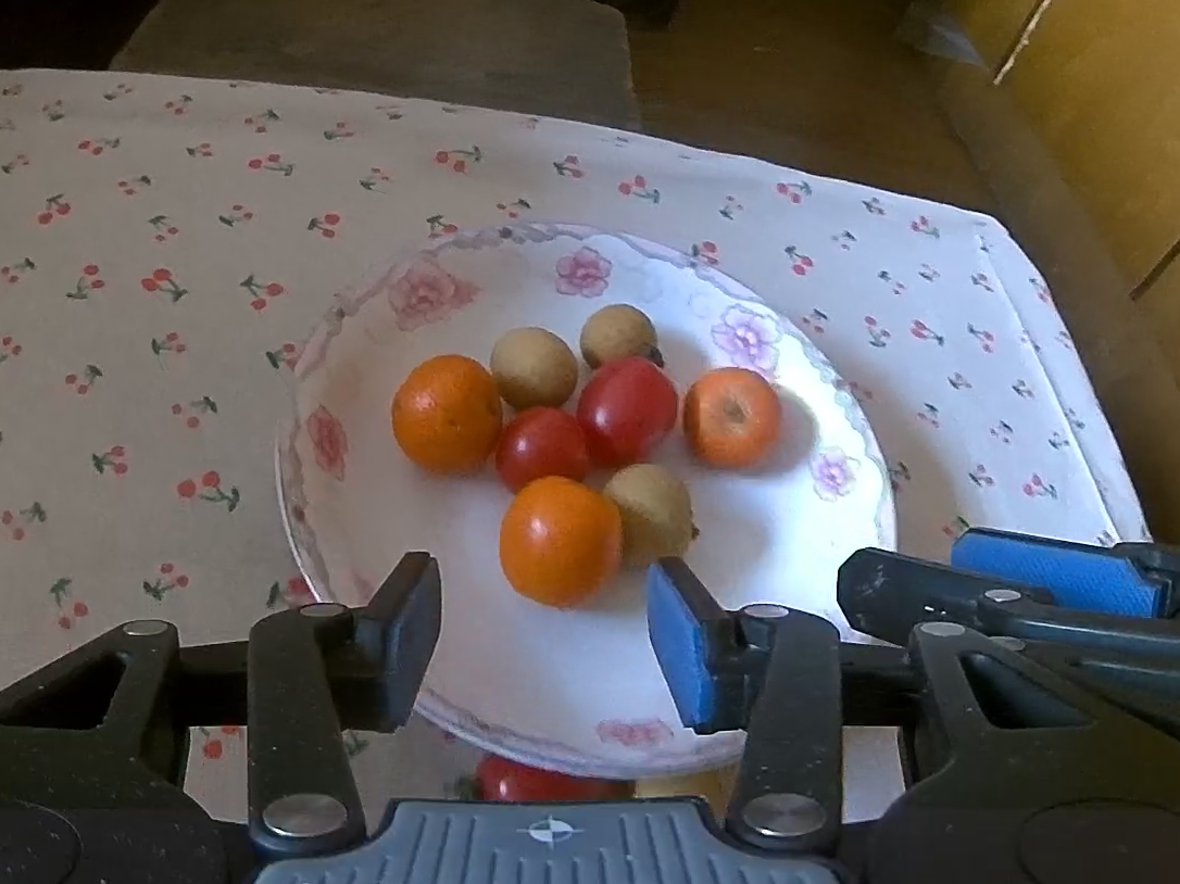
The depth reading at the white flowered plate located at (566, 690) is 207 millimeters.
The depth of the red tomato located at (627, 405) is 243 millimeters.
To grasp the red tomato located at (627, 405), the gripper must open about 28 millimeters.
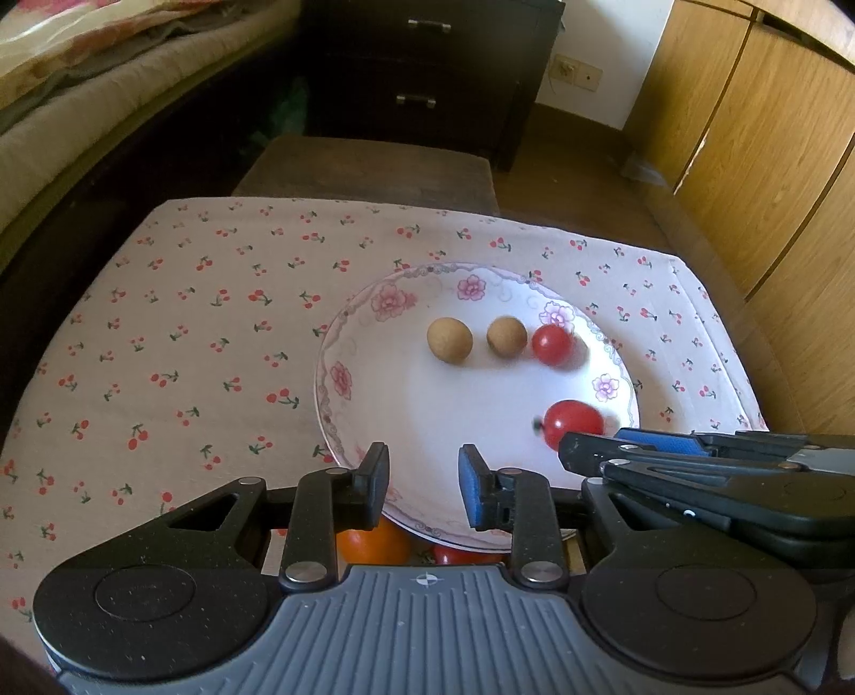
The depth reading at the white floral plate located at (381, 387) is 227 millimeters.
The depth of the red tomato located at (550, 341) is 240 millimeters.
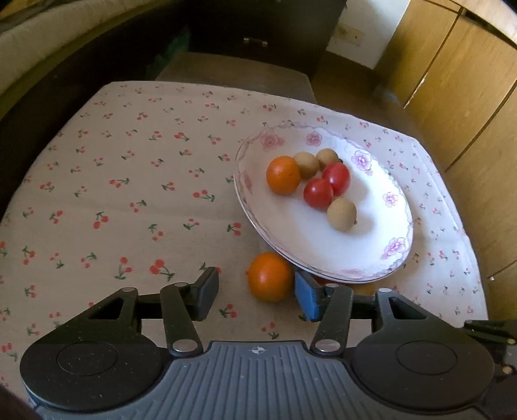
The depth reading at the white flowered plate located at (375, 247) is 210 millimeters.
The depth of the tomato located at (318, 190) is 208 millimeters.
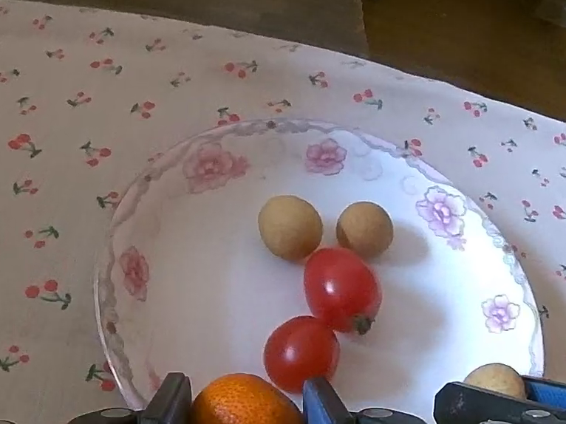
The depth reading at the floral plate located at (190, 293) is 220 millimeters.
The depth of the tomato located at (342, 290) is 210 millimeters.
